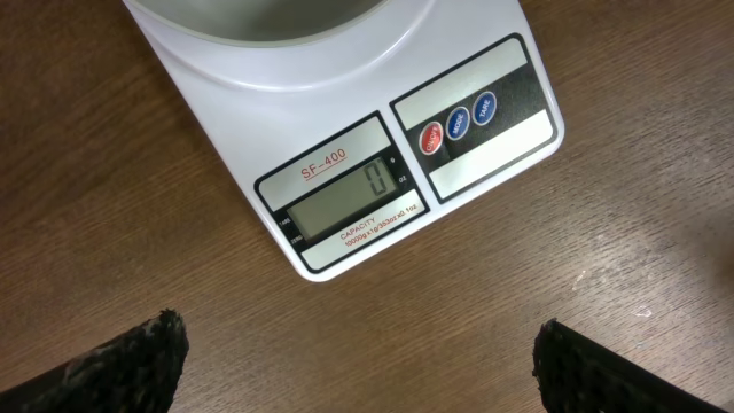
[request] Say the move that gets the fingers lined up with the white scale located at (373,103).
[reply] That's 0.003 metres to the right and 0.040 metres up.
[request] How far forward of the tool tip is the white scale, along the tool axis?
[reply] That'd be 0.103 metres.
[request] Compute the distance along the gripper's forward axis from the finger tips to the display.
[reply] Roughly 0.095 metres.
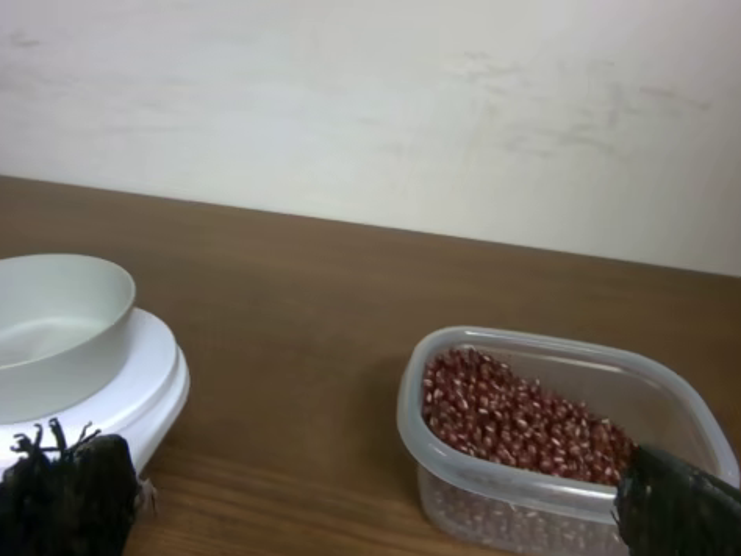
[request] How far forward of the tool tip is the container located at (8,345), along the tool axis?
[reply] That'd be 0.196 metres.
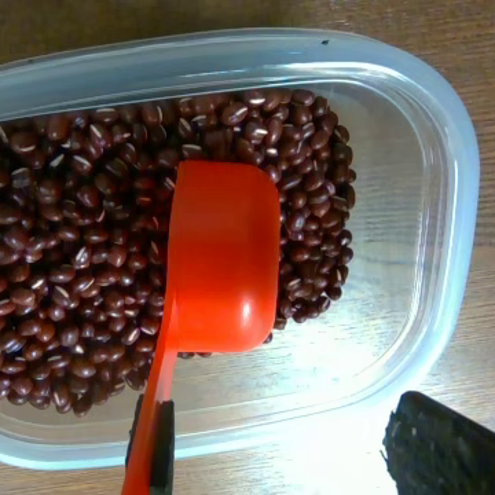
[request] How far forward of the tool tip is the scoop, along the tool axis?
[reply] That'd be 0.036 metres.
